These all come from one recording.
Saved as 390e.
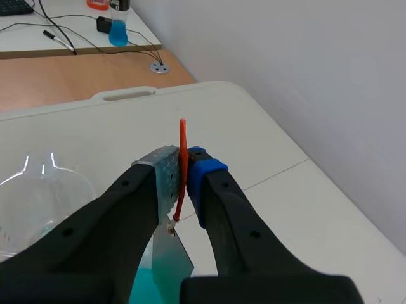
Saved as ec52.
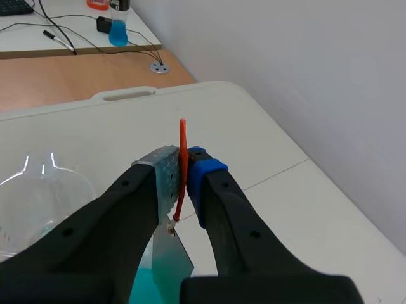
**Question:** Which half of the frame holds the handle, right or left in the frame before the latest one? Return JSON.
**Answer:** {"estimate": "left"}

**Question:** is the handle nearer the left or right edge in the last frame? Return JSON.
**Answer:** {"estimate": "left"}

